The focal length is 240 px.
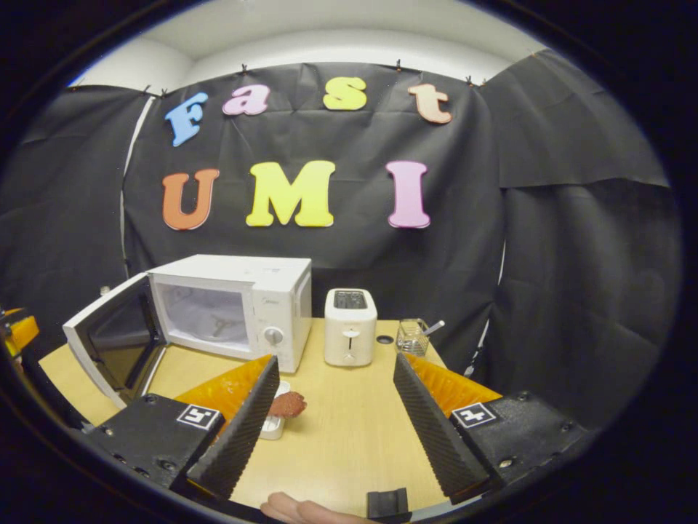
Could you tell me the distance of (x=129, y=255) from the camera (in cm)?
83.4

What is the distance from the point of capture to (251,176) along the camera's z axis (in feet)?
2.789

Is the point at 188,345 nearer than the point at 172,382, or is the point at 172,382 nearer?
the point at 172,382

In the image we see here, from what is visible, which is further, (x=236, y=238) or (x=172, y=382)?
(x=236, y=238)

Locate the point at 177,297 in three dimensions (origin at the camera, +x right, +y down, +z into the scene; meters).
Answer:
(-0.536, 0.125, 0.577)

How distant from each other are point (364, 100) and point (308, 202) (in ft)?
2.034

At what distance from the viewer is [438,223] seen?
0.896 m

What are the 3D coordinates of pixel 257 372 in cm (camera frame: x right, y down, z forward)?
(-5.0, 7.1, 11.0)

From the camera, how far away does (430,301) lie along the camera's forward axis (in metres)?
0.935

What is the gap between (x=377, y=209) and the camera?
0.887m

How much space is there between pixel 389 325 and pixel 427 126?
96.8cm

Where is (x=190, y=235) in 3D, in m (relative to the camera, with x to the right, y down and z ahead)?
(-0.709, -0.141, 0.864)

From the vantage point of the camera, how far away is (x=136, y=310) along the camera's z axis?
0.380 metres

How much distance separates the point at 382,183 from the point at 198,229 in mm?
821

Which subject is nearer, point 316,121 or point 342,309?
point 342,309

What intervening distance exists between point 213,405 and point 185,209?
1082 millimetres

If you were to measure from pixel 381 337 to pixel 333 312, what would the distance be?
275mm

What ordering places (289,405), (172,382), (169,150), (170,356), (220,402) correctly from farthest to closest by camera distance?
(169,150), (170,356), (172,382), (289,405), (220,402)

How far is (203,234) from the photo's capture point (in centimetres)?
87.0

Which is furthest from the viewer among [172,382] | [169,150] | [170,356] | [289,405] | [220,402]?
[169,150]

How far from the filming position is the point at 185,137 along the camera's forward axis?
0.761m

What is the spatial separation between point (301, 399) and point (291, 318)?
0.204 m

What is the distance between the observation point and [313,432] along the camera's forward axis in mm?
317
